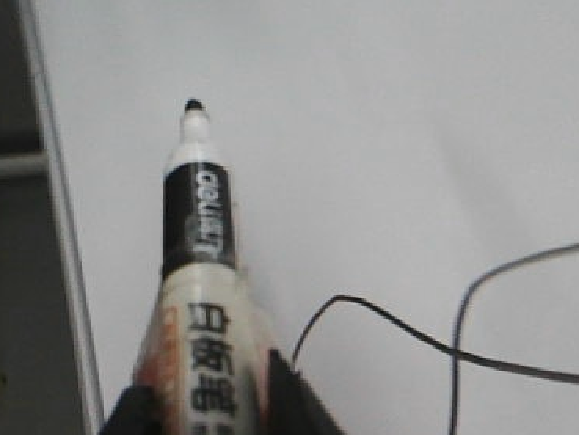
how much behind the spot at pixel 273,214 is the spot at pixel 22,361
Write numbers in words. seventy-one centimetres
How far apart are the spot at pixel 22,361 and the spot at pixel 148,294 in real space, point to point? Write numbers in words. seventy-four centimetres
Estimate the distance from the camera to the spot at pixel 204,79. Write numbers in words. forty centimetres
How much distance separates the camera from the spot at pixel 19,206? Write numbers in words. one hundred seventeen centimetres
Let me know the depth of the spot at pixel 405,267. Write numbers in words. thirty centimetres
